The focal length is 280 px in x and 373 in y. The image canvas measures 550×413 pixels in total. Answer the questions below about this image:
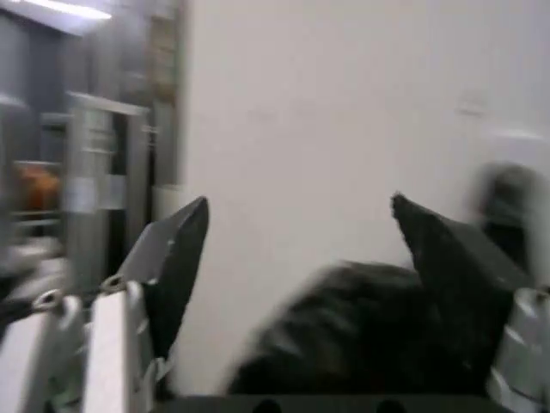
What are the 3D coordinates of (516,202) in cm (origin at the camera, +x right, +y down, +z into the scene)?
(31.2, -0.6, 34.6)

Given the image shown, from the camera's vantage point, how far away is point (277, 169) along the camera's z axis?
648 millimetres

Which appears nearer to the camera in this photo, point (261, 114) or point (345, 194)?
point (345, 194)

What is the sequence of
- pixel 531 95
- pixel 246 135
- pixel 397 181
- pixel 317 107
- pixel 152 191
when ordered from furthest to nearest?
pixel 152 191, pixel 246 135, pixel 317 107, pixel 397 181, pixel 531 95

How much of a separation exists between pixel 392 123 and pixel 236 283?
0.48 meters

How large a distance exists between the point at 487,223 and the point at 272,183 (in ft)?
1.35

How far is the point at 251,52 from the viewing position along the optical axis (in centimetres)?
70.7

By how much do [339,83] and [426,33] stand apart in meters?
0.16

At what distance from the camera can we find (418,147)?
1.436ft

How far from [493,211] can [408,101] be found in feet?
0.57

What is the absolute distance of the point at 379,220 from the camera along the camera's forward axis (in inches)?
18.96

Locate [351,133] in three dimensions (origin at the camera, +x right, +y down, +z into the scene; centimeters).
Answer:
(15.2, -10.5, 51.9)

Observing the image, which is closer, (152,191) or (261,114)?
(261,114)

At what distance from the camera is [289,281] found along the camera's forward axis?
0.62 metres

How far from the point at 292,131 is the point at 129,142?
30.85 inches

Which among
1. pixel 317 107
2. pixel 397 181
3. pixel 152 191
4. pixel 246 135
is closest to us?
pixel 397 181

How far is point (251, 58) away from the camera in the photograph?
0.71 metres

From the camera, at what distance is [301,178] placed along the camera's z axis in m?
0.60

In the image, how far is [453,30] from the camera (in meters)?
0.41

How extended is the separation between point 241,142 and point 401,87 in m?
0.41

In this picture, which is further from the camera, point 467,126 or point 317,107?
point 317,107

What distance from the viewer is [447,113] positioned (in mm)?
411

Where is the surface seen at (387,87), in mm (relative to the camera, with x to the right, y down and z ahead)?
(200, -156, 473)
